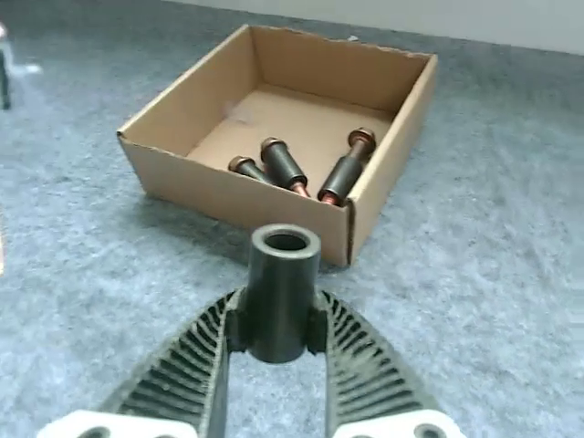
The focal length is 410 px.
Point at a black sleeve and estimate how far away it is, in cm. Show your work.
Position in the image: (282, 287)
Edges: (269, 362), (285, 223)
Span in the image = √((285 - 269)² + (362 - 223)²) = 140 px
Physical span ≈ 3.7 cm
Distance from the camera = focal length · physical span / span in the image = 410 · 3.7 / 140 = 10.8 cm
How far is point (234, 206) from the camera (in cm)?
24.0
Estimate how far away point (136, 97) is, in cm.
36.3
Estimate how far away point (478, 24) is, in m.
0.384
